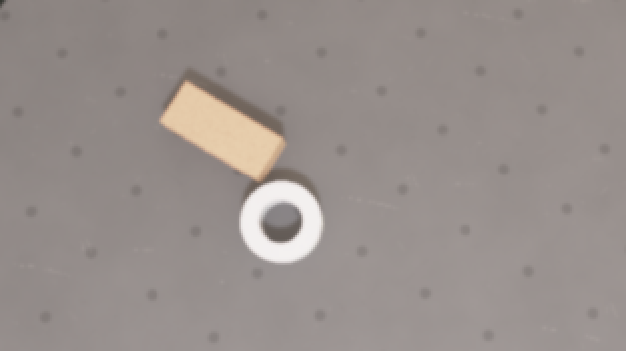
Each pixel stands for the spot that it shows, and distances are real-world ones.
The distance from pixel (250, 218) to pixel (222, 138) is 2.4 inches.
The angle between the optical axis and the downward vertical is 10°.
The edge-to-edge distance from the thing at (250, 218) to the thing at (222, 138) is 0.3 inches.
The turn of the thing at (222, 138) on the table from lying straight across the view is 32°.
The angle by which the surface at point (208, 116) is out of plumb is 90°.
